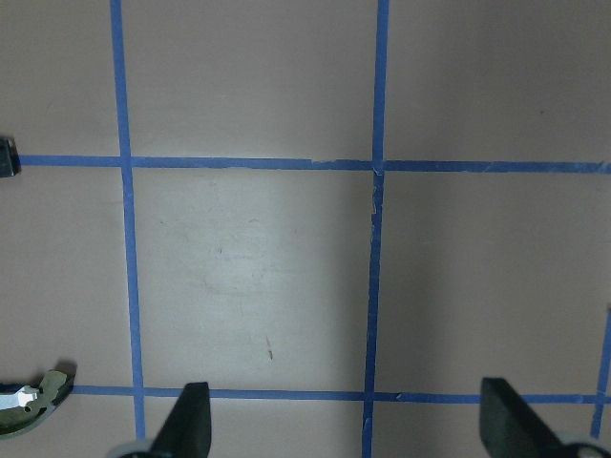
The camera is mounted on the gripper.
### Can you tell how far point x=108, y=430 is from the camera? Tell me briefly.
Around 47.3 cm.

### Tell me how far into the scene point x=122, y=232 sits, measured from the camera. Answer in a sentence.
It's roughly 43.4 cm from the lens.

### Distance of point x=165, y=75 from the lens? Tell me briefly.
40.7 cm, roughly.

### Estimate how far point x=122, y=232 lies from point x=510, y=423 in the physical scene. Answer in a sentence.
I'd say 39.5 cm.

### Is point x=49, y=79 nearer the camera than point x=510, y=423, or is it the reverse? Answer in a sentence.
It's point x=510, y=423.

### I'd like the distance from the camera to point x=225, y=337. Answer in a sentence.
Its depth is about 45.2 cm.

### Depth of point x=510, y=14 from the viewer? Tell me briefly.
Estimated at 39.3 cm.

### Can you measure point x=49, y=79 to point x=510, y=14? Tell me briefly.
Around 42.3 cm, point to point.

